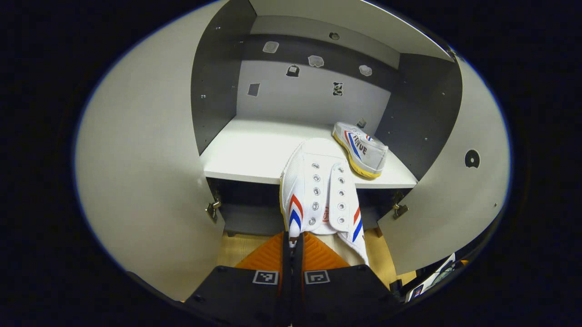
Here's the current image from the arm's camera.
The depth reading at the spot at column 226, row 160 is 22.5 centimetres.
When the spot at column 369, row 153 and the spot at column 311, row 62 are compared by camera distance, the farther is the spot at column 311, row 62.
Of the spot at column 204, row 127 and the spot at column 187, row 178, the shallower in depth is the spot at column 187, row 178.
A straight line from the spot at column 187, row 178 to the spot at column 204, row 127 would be 11.5 centimetres long.
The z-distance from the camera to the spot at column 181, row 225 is 13.4 centimetres.
